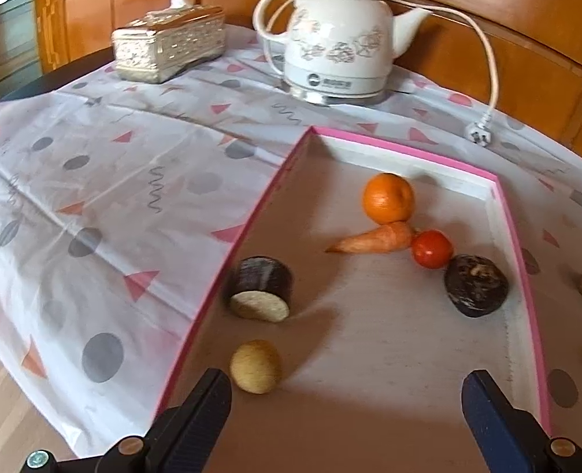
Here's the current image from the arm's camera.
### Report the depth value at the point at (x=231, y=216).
272 millimeters.

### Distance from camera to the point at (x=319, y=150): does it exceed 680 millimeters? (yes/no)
No.

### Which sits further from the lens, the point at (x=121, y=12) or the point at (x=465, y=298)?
The point at (x=121, y=12).

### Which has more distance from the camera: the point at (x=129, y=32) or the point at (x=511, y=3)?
The point at (x=129, y=32).

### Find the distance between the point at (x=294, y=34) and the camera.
411 millimeters.

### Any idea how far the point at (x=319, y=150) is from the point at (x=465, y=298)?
197 millimeters.

